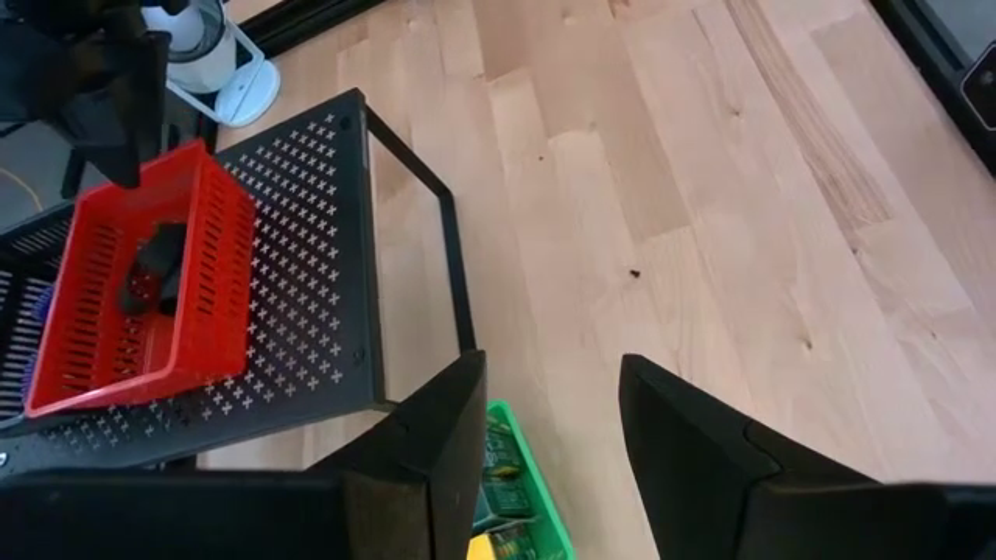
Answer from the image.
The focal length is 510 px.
Measure the gap from the fingertips to the red basket seen at (119, 358). Give it in m. A rough figure will do.
Answer:
0.32 metres
Measure the gap from the fingertips to the black basket seen at (33, 241). Give it in m. A rough figure will do.
Answer:
0.43 metres
Measure the gap from the fingertips to the green basket seen at (548, 518). Give it in m. A rough figure will do.
Answer:
0.24 metres
